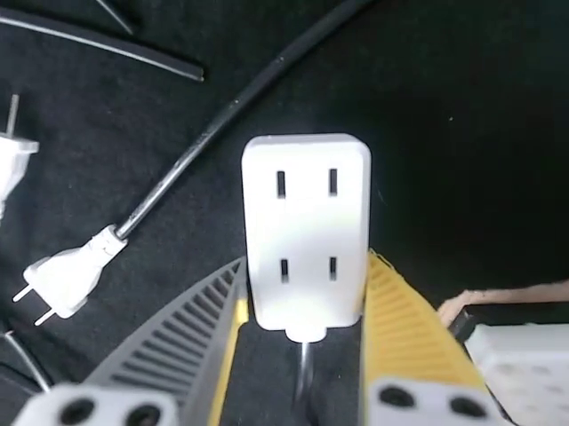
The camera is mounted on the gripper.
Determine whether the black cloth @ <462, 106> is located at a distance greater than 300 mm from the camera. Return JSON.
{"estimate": false}
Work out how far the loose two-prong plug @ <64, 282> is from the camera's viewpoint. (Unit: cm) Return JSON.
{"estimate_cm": 15.4}
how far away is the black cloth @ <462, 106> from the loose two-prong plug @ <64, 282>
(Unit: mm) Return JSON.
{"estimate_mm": 152}
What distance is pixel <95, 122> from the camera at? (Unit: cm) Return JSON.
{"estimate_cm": 14.2}
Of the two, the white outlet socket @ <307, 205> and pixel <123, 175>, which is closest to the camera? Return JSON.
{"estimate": "white outlet socket @ <307, 205>"}
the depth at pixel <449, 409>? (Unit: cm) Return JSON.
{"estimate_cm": 7.1}
